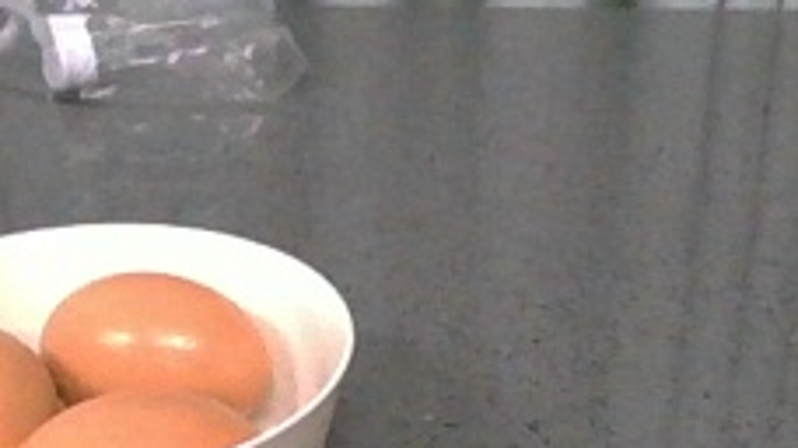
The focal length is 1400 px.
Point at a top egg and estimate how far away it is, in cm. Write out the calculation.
Position in the image: (134, 334)
Opposite edges: (44, 331), (267, 349)
Size in pixels = sqrt((267 - 44)^2 + (349 - 331)^2) = 224 px
Real size ≈ 5.4 cm
Depth = focal length * real size / size in pixels = 1400 * 5.4 / 224 = 33.8 cm
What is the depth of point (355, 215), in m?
0.485
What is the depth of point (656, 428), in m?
0.364
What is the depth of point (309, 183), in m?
0.510
